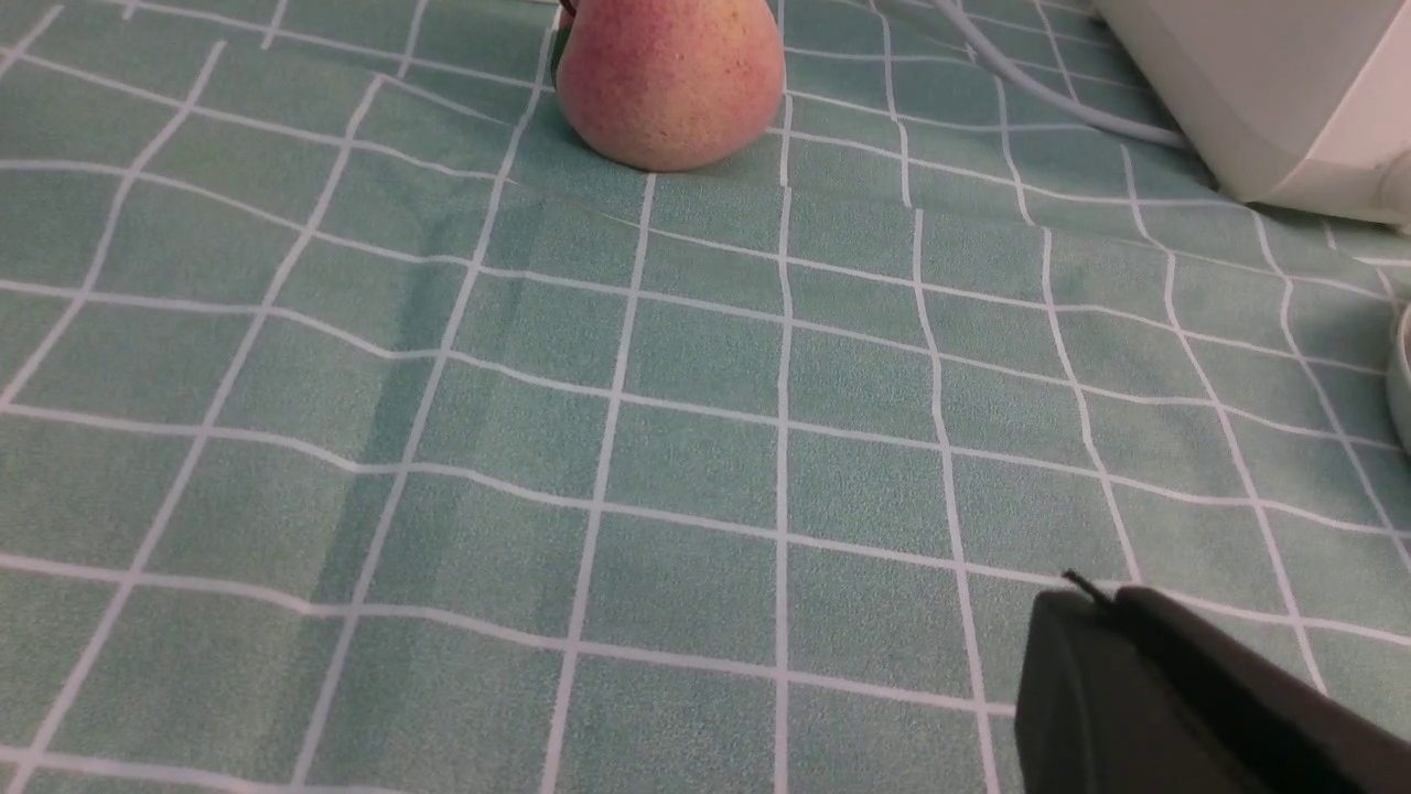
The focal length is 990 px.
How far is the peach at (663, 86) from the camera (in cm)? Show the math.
Real size ≈ 7.5 cm
Opposite edges: (556, 86), (784, 86)
Size in the image = 784 - 556 = 228 px
Depth = focal length · real size / size in the image = 990 · 7.5 / 228 = 32.6 cm
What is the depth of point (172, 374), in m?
0.233
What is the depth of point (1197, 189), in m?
0.416
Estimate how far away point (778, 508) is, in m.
0.252
